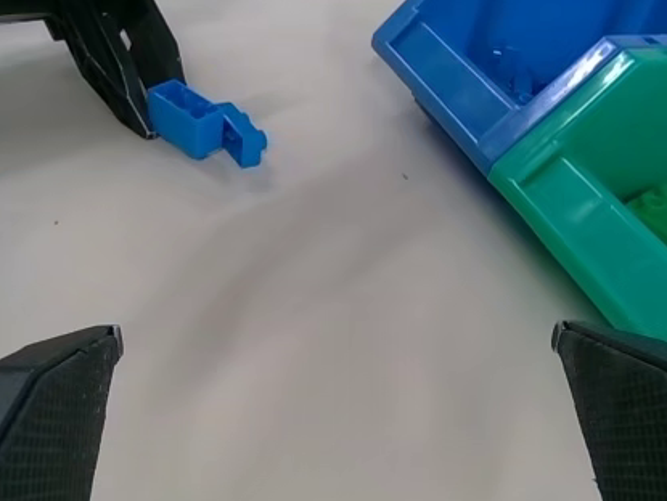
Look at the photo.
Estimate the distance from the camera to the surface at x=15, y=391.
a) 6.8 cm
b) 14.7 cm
a) 6.8 cm
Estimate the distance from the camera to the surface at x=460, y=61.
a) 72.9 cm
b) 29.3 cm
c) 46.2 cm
b) 29.3 cm
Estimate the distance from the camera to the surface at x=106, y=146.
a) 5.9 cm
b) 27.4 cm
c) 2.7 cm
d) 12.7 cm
b) 27.4 cm
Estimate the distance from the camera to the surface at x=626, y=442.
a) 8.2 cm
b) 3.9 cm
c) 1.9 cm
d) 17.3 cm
a) 8.2 cm
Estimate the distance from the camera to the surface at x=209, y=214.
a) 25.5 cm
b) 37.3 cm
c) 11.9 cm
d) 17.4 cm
a) 25.5 cm
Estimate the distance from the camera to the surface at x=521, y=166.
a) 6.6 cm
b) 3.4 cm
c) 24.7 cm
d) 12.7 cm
c) 24.7 cm
